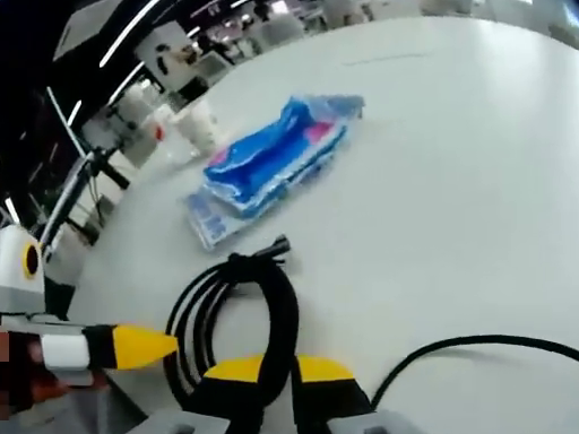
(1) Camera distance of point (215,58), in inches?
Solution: 87.6 inches.
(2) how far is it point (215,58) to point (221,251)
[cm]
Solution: 286.1 centimeters.
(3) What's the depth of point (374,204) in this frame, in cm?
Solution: 17.1 centimeters.
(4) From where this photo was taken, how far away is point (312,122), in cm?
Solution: 23.9 centimeters.
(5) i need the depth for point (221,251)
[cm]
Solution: 21.3 centimeters.
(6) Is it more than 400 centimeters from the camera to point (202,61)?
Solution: No.
